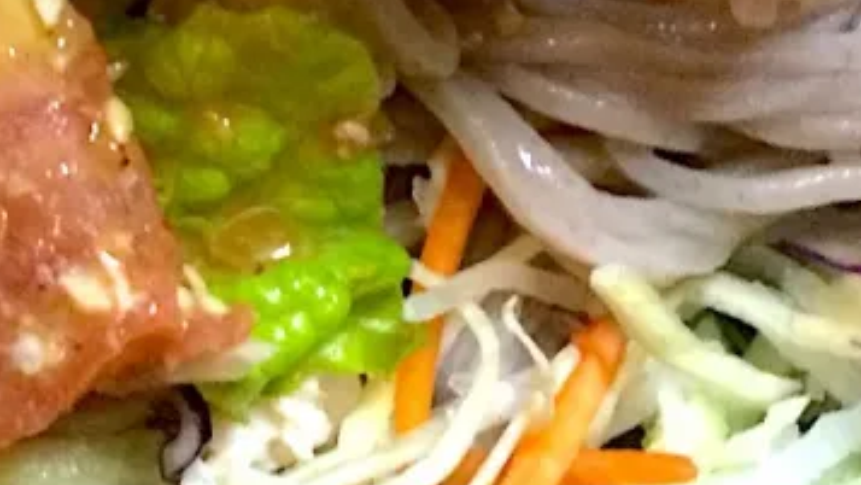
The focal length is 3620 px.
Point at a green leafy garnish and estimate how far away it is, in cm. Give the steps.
Pixel: (276, 182)
Edge pixels: (203, 6), (353, 372)
Size in the image = √((353 − 203)² + (372 − 6)²) = 396 px
True size ≈ 3.0 cm
Depth = focal length × true size / size in the image = 3620 × 3.0 / 396 = 27.4 cm
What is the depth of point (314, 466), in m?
0.274
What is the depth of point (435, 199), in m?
0.284
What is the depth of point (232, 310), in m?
0.273
